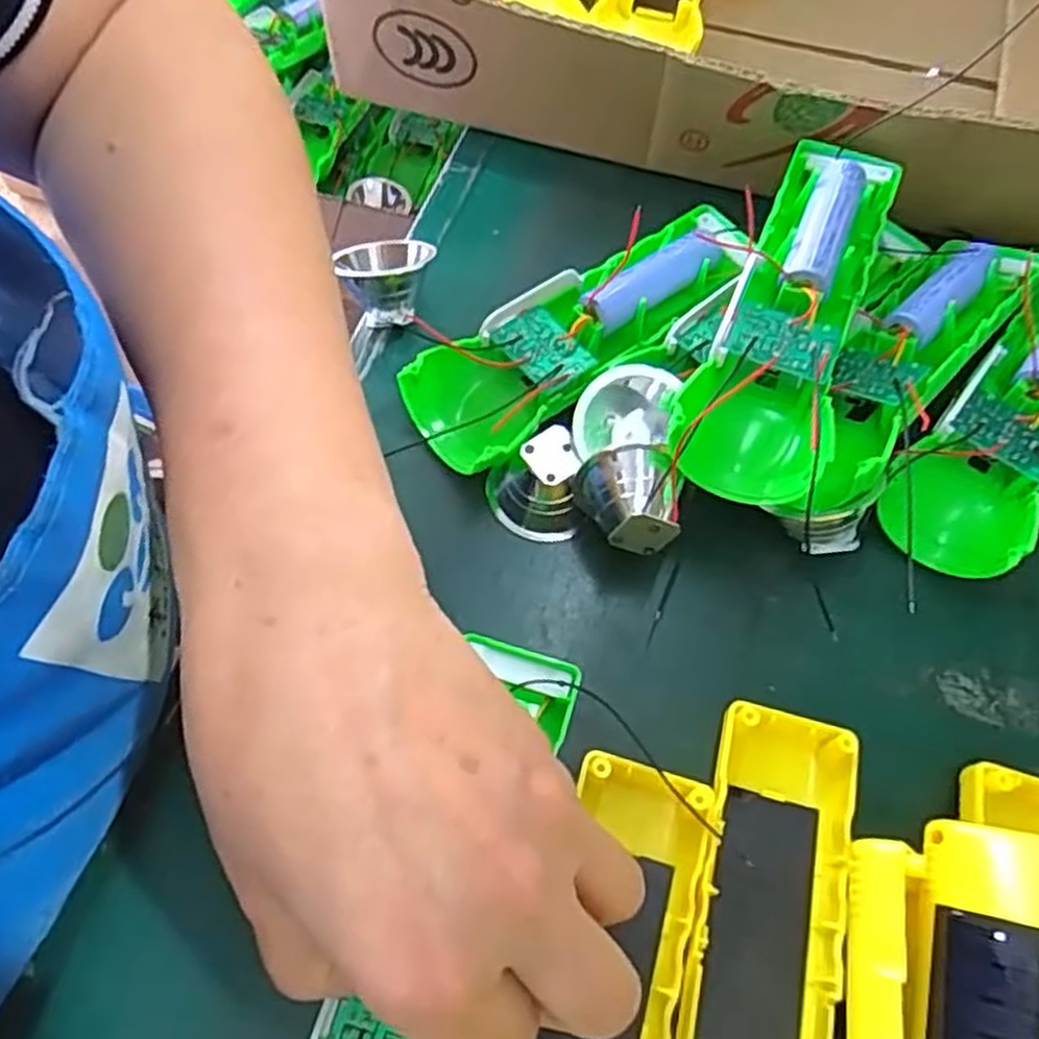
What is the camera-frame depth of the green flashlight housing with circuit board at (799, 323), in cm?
29.0
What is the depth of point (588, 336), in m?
0.305
